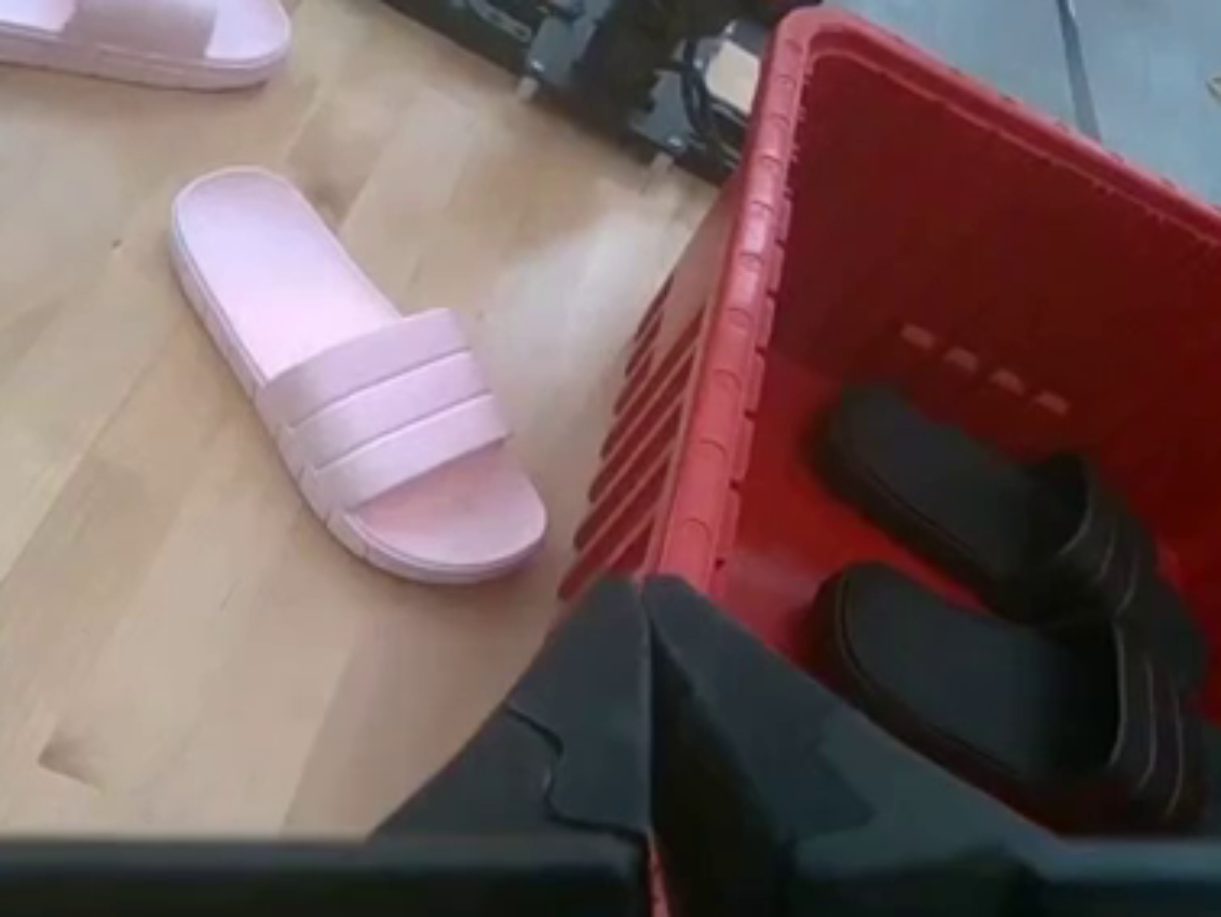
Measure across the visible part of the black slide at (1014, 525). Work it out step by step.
Real span ≈ 22.0 cm
Opposite edges: (819, 449), (1172, 587)
Apparent span = √((1172 - 819)² + (587 - 449)²) = 379 px
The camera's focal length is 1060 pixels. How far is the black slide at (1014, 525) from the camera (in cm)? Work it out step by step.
Depth = focal length · real span / apparent span = 1060 · 22.0 / 379 = 61.5 cm
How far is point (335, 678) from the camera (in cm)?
45.5
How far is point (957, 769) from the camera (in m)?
0.53
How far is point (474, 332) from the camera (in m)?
0.59
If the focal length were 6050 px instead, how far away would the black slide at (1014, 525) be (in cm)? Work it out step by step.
Depth = focal length · real span / apparent span = 6050 · 22.0 / 379 = 351.2 cm
